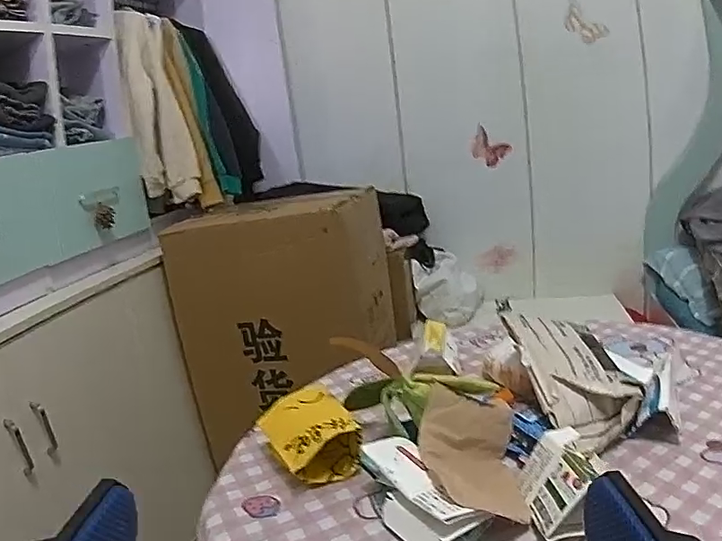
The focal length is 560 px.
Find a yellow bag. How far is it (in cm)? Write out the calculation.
Position in the image: (315, 440)
Edge pixels: (284, 465), (346, 410)
Span in pixels = √((346 - 284)² + (465 - 410)²) = 83 px
True span ≈ 6.3 cm
Distance from the camera = focal length · true span / span in pixels = 560 · 6.3 / 83 = 42.5 cm
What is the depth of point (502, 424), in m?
0.409
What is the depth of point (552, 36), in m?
1.463
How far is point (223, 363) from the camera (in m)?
1.250
